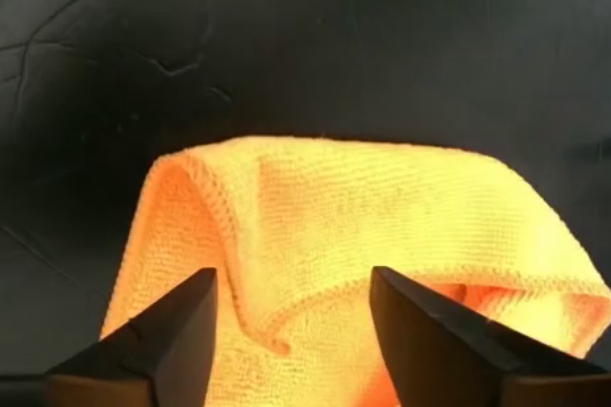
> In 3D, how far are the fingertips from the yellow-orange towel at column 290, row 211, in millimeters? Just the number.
20
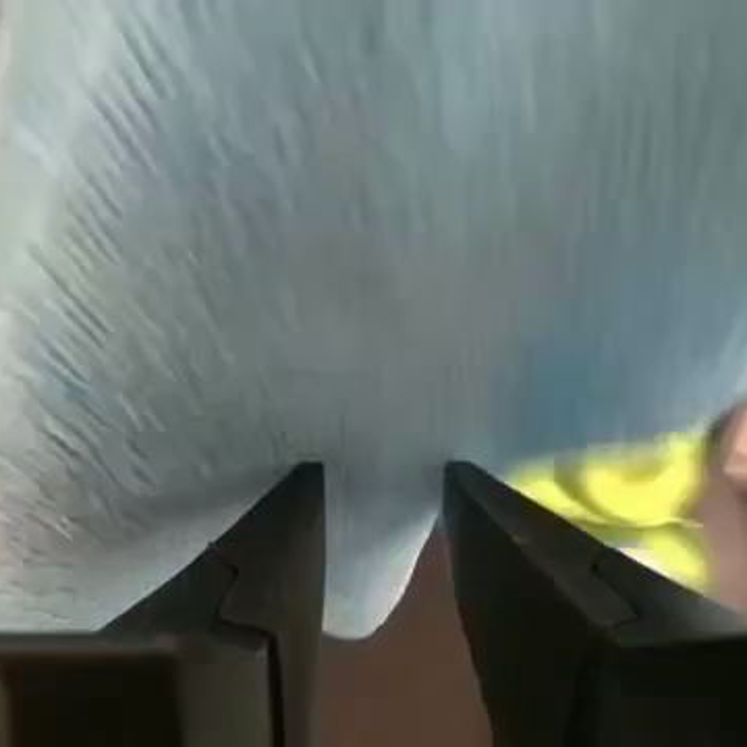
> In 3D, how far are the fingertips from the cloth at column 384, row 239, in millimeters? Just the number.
42
